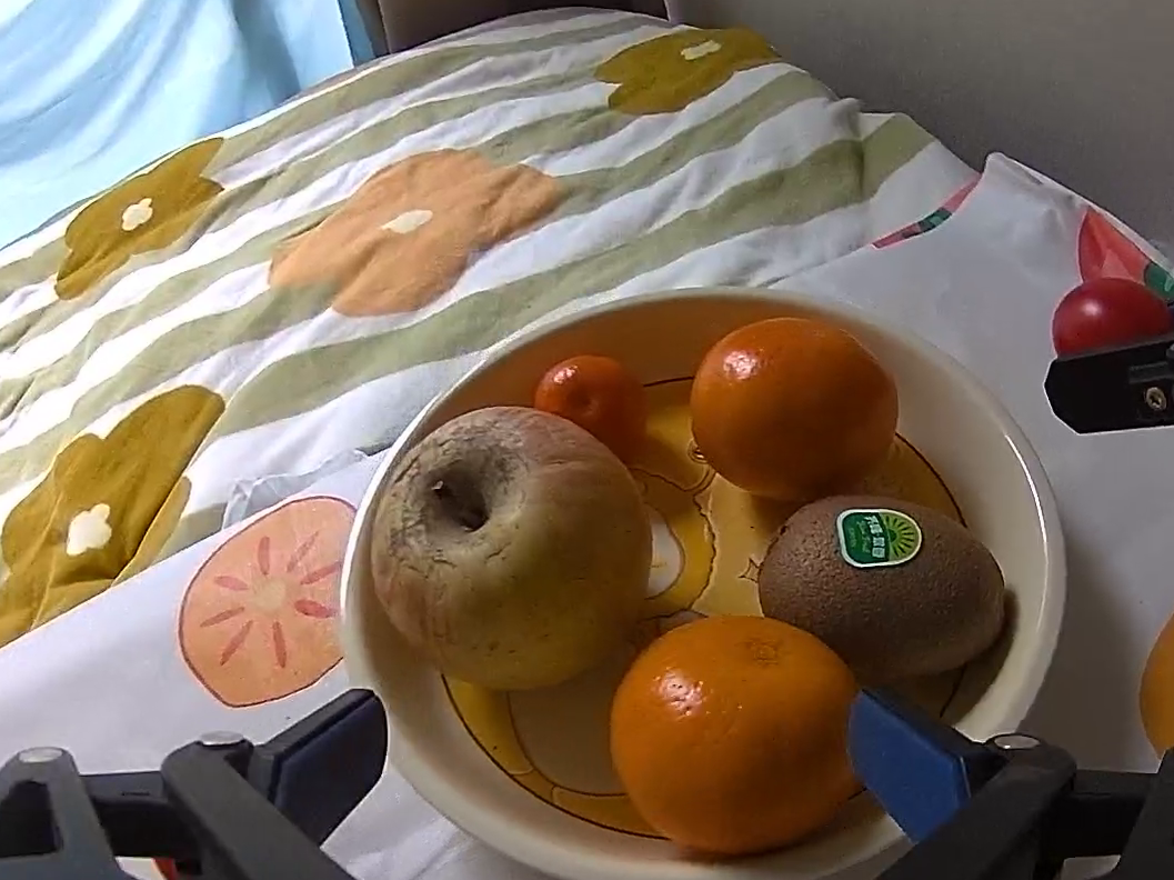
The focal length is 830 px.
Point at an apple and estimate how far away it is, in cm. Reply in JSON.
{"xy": [508, 547], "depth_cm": 19.0}
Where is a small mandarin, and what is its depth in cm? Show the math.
Position in the image: (592, 397)
Endpoints: (550, 368), (645, 428)
Size in pixels = sqrt((645 - 550)**2 + (428 - 368)**2) = 112 px
Actual size ~ 3.6 cm
Depth = focal length * actual size / size in pixels = 830 * 3.6 / 112 = 26.7 cm
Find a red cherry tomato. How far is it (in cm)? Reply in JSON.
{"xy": [1109, 311], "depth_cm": 15.9}
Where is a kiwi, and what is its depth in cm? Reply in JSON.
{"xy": [886, 592], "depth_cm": 19.2}
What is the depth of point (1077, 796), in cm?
8.8
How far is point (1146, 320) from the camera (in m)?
0.15
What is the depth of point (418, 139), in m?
0.88
